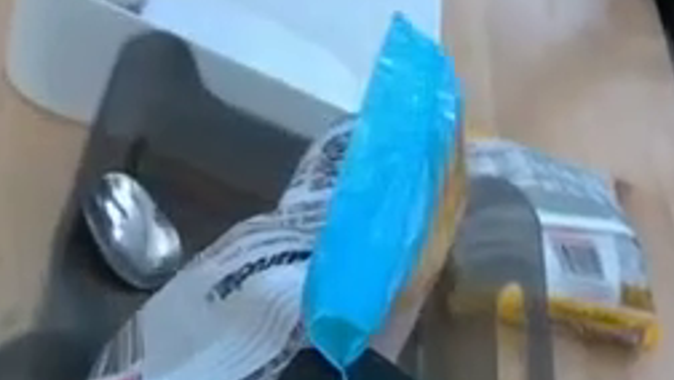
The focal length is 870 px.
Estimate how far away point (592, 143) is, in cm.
57.9
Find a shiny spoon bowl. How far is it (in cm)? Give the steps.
Pixel: (129, 228)
Edge pixels: (101, 253), (159, 209)
Size in the image = √((159 - 101)² + (253 - 209)²) = 73 px
Actual size ≈ 3.0 cm
Distance from the camera = focal length · actual size / size in the image = 870 · 3.0 / 73 = 35.8 cm
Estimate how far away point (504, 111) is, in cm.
55.6
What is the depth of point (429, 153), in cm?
12.4
